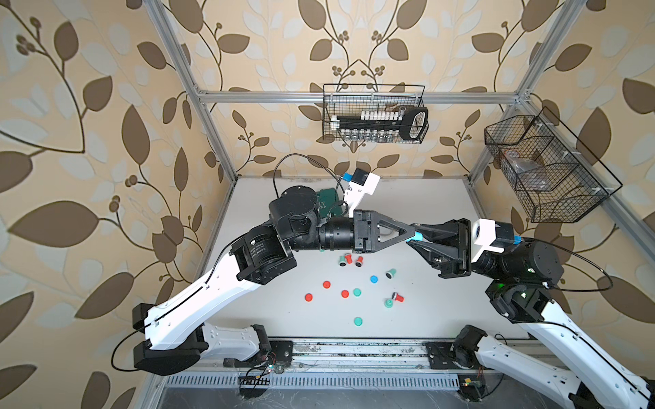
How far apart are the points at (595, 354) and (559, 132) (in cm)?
65.1
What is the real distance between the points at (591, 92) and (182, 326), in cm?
108.8
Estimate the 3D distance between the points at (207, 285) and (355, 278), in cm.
61.4
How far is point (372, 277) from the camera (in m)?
0.91
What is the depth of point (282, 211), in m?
0.35
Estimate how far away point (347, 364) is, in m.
0.75
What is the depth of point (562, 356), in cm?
43.3
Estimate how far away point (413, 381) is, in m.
0.71
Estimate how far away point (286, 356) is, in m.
0.75
